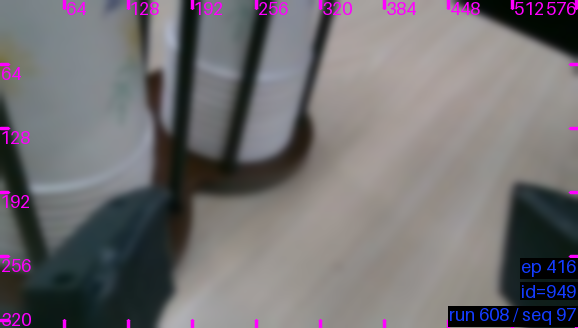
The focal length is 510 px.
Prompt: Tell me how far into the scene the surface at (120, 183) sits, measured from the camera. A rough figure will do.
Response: Depth: 182 mm.

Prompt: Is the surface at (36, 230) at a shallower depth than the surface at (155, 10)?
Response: yes

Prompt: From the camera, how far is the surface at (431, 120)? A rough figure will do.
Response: Estimated at 357 mm.

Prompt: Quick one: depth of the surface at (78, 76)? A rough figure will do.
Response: Approximately 147 mm.

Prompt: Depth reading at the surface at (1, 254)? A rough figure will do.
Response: 187 mm, roughly.

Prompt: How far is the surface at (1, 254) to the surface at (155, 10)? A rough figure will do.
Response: Roughly 253 mm.

